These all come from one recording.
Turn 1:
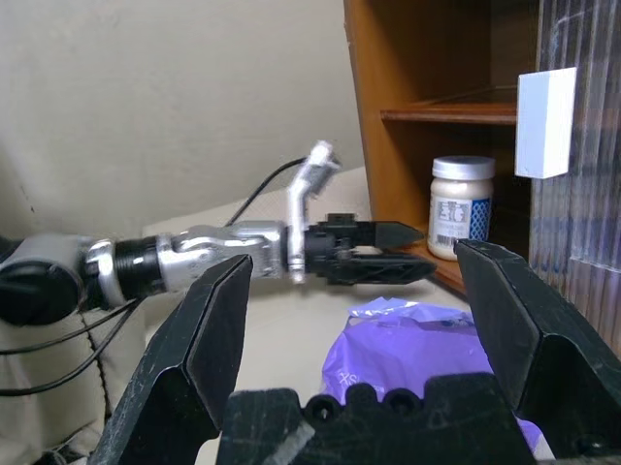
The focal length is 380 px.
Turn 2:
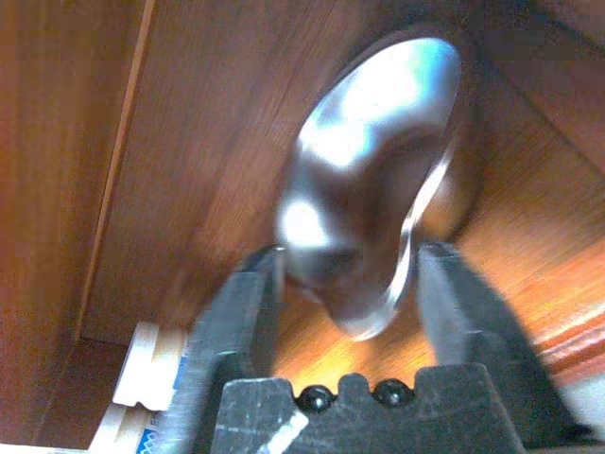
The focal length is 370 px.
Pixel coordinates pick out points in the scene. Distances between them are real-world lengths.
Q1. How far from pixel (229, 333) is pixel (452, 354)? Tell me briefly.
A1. Between pixel (452, 354) and pixel (229, 333), the distance is 0.050 m.

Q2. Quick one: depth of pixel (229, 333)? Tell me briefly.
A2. The distance from the camera to pixel (229, 333) is 0.077 m.

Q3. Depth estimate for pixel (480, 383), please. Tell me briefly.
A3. Pixel (480, 383) appears at a camera distance of 0.060 m.

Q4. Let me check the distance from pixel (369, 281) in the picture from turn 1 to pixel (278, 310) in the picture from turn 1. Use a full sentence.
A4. Pixel (278, 310) in the picture from turn 1 lies at a distance from pixel (369, 281) in the picture from turn 1 of about 0.086 m.

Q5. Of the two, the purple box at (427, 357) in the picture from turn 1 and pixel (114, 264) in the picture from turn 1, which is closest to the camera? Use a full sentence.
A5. Of the two, the purple box at (427, 357) in the picture from turn 1 and pixel (114, 264) in the picture from turn 1, the one nearest the camera is the purple box at (427, 357) in the picture from turn 1.

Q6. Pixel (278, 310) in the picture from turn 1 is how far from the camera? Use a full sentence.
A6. From the lens, pixel (278, 310) in the picture from turn 1 is about 0.344 m away.

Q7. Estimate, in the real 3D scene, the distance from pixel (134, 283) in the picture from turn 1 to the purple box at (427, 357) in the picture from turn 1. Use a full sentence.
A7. The segment joining pixel (134, 283) in the picture from turn 1 and the purple box at (427, 357) in the picture from turn 1 has a length of 0.252 m.

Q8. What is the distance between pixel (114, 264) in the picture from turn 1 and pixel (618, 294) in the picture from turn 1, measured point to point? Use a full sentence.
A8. The segment joining pixel (114, 264) in the picture from turn 1 and pixel (618, 294) in the picture from turn 1 has a length of 0.358 m.

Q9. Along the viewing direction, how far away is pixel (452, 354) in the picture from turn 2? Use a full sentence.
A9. Looking through the camera, pixel (452, 354) in the picture from turn 2 is about 0.083 m away.

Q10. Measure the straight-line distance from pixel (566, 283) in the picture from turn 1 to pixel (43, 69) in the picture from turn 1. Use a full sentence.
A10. The straight-line distance between pixel (566, 283) in the picture from turn 1 and pixel (43, 69) in the picture from turn 1 is 1.001 m.

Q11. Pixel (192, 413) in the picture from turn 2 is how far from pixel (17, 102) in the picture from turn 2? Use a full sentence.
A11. Pixel (192, 413) in the picture from turn 2 lies at a distance from pixel (17, 102) in the picture from turn 2 of about 0.133 m.

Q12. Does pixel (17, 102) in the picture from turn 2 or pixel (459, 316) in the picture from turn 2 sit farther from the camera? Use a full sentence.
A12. Ranking pixel (17, 102) in the picture from turn 2 and pixel (459, 316) in the picture from turn 2 by depth, the farther comes out as pixel (17, 102) in the picture from turn 2.

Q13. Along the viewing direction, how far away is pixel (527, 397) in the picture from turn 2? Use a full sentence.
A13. Pixel (527, 397) in the picture from turn 2 has a depth from the camera of 0.066 m.

